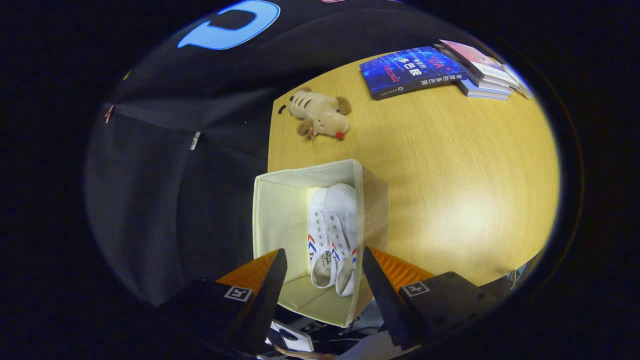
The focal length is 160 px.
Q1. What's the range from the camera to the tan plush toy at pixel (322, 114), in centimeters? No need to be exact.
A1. 38 cm.

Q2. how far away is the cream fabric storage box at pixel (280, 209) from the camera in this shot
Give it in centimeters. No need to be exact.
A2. 34 cm.

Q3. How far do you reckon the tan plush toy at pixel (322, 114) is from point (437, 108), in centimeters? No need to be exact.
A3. 29 cm.

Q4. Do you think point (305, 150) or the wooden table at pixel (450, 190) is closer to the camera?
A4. The wooden table at pixel (450, 190).

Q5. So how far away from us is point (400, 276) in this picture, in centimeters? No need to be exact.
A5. 9 cm.

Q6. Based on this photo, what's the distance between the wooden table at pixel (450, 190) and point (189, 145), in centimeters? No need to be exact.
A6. 103 cm.

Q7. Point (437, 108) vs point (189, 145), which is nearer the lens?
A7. Point (437, 108).

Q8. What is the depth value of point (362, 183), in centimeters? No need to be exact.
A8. 18 cm.

